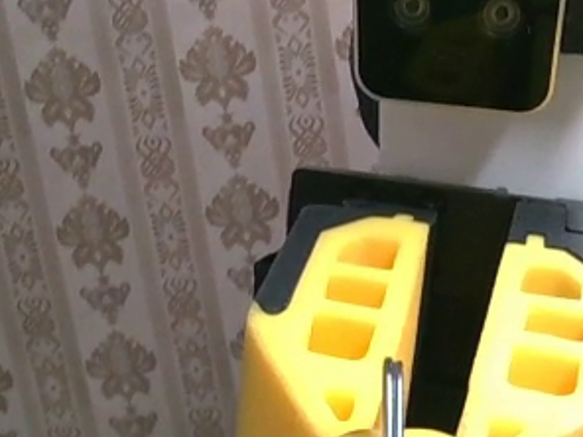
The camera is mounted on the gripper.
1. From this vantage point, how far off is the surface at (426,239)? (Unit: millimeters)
146 mm.
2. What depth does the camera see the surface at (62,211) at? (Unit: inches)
29.1 in.
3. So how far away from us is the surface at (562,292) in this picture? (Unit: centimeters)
13.6 cm.
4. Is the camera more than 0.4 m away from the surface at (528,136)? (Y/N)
N.
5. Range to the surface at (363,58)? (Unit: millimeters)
164 mm.
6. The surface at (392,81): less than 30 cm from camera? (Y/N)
Y.
